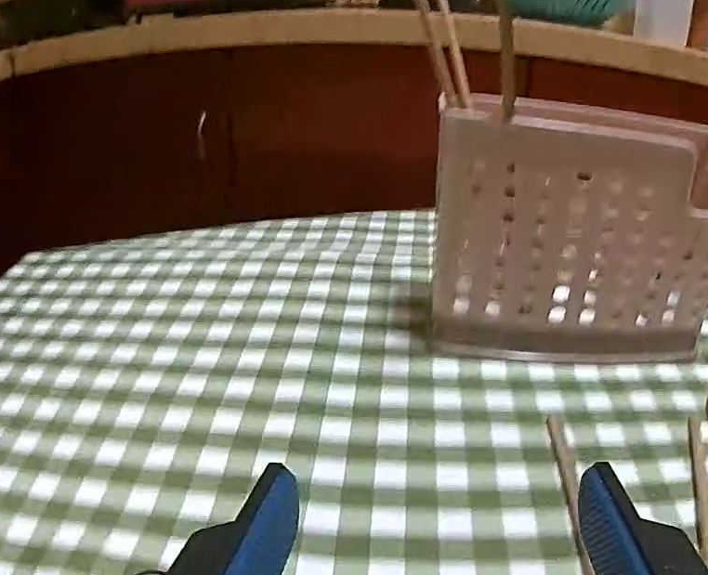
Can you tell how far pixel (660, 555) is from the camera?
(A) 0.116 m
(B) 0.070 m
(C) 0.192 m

(B)

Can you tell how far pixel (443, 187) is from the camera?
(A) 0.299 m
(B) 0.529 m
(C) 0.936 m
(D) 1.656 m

(A)

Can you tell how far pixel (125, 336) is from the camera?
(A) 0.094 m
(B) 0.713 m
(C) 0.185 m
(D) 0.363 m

(D)

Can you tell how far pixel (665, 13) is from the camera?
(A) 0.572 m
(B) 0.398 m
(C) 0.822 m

(C)

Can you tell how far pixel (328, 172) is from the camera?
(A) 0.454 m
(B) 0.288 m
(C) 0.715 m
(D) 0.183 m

(C)

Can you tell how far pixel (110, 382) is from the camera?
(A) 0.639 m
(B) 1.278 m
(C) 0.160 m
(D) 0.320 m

(D)

